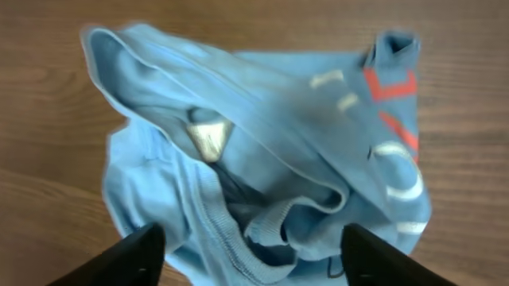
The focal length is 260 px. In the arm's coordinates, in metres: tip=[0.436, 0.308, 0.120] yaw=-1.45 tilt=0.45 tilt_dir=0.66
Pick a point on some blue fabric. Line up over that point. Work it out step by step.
Blue fabric: at (312, 171)
Spot straight below the gripper: (280, 190)
Gap right in the image: about 0.021 m
Gap up in the image: about 0.015 m
Image right, in the arm's axes = (cos(yaw), sin(yaw)) = (cos(-1.45), sin(-1.45)) = (0.121, -0.993)
Image up, in the arm's axes = (-sin(yaw), cos(yaw)) = (0.993, 0.121)
Move = gap right * image right + gap up * image up = 0.021 * (0.121, -0.993) + 0.015 * (0.993, 0.121) = (0.017, -0.019) m
New position = tip + move = (0.436, 0.308) + (0.017, -0.019) = (0.453, 0.289) m
Length of the move = sqrt(0.017^2 + (-0.019)^2) = 0.025 m
Already lined up (within 0.02 m)? 0.025 >= 0.02, so no
